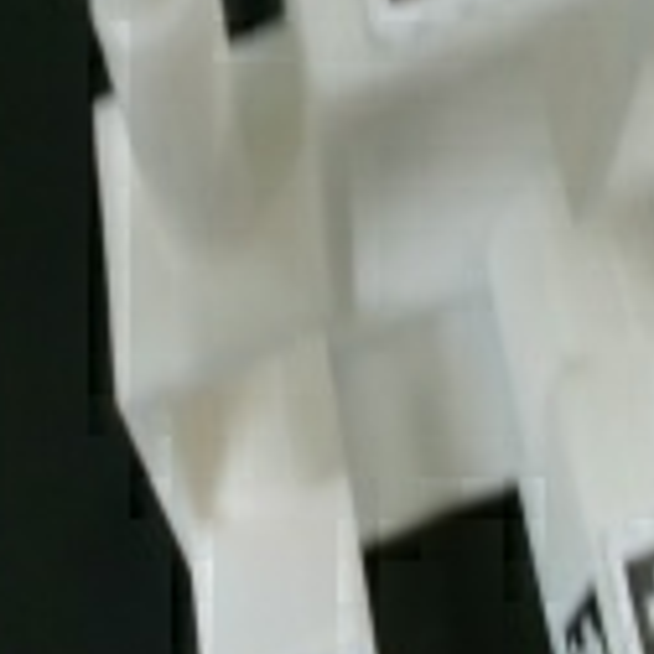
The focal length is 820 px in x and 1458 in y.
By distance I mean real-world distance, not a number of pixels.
Length of the straight line joining point column 293, row 256 and point column 495, row 381?
approx. 7.9 cm
What's the distance from my viewpoint to point column 158, row 324?
approx. 11.3 cm
Estimate, in the real 3D scene, the distance from point column 158, row 324 to point column 262, row 293.
approx. 1.5 cm
